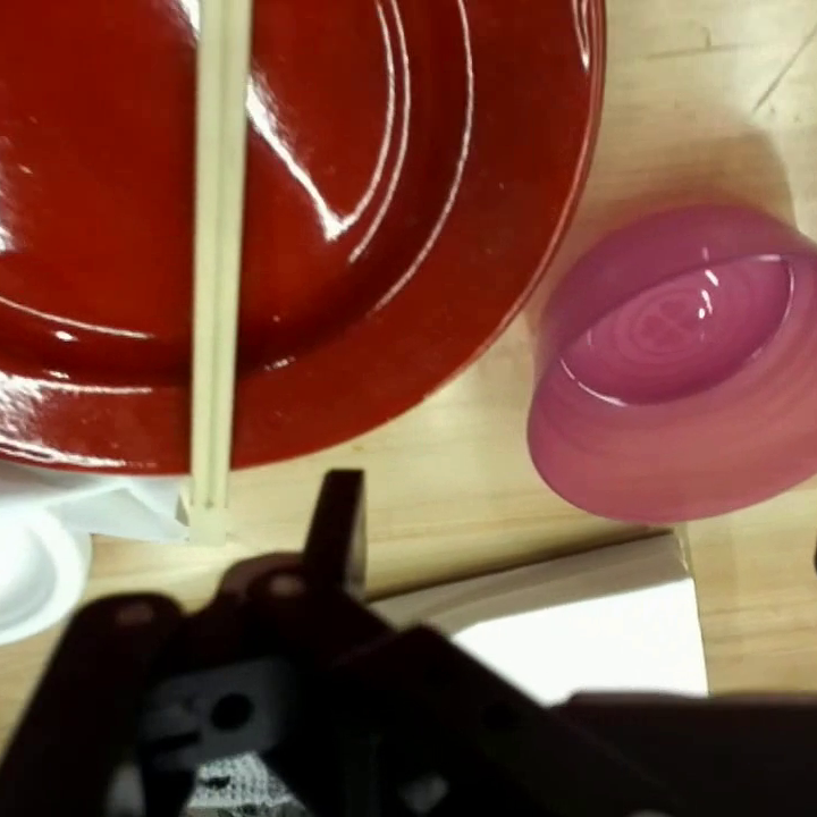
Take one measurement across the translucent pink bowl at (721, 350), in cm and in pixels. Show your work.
Physical size: about 11.4 cm
Opposite edges: (699, 518), (741, 207)
Apparent size = sqrt((741 - 699)^2 + (518 - 207)^2) = 314 px
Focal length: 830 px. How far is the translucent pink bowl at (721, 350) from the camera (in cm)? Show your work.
Distance = focal length * physical size / apparent size = 830 * 11.4 / 314 = 30.1 cm
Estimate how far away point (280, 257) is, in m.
0.253
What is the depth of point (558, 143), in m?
0.215
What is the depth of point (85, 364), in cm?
26.8
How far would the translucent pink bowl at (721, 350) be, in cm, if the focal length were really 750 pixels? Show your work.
Distance = focal length * physical size / apparent size = 750 * 11.4 / 314 = 27.2 cm
